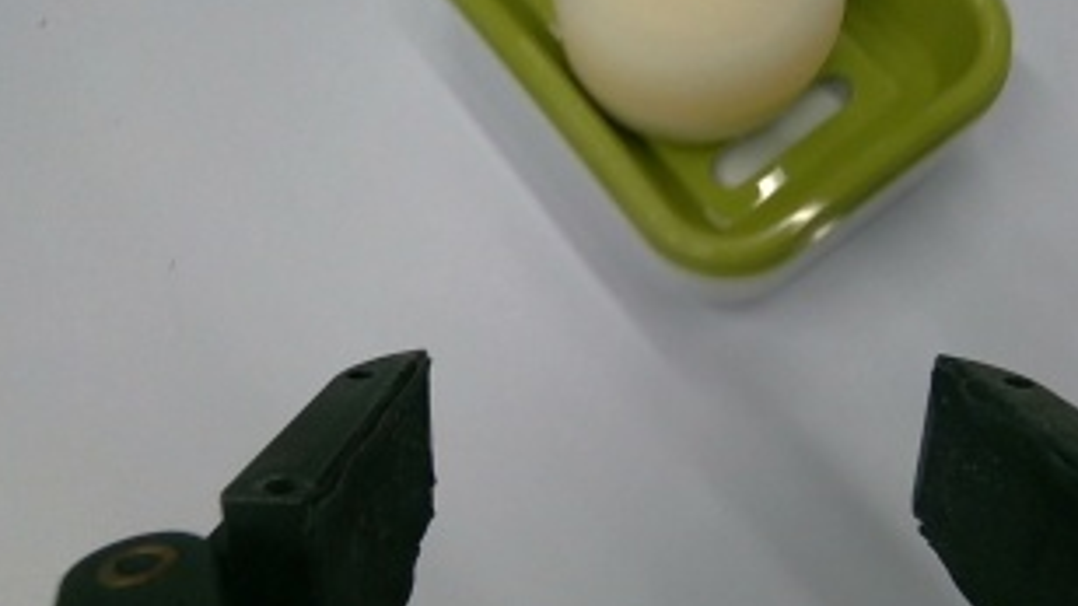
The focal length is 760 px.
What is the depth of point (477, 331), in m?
0.20
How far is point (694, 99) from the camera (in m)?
0.17
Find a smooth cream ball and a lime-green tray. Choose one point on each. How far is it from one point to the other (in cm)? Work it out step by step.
Smooth cream ball: pixel (698, 1), depth ≈ 16.0 cm
Lime-green tray: pixel (918, 57), depth ≈ 18.3 cm
Offset across the image ≈ 5.6 cm
Depth offset = 18.3 - 16.0 = 2.3 cm
Distance = √(offset across the image² + depth offset²) = √(5.6² + 2.3²) = 6.1 cm
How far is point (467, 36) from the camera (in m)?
0.21
